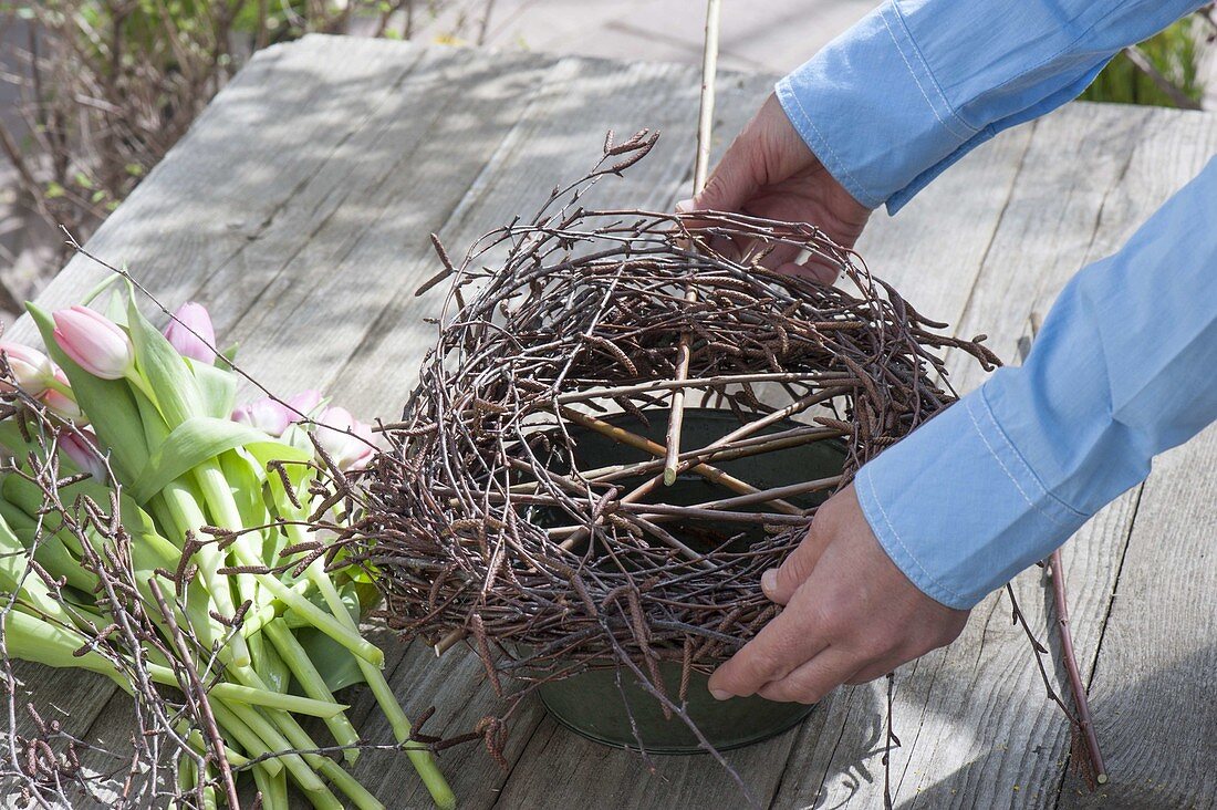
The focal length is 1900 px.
(1) depth check: point [1088, 334] vs the tulip stem seen at [380, 685], which is farther
Solution: the tulip stem seen at [380, 685]
(2) In terms of distance to the camera, which is greater: point [939, 443] or point [1212, 637]?
Solution: point [1212, 637]
(3) So how far is the twig wreath seen at [603, 371] from the tulip stem seen at [380, 685]?
Solution: around 23.1 cm
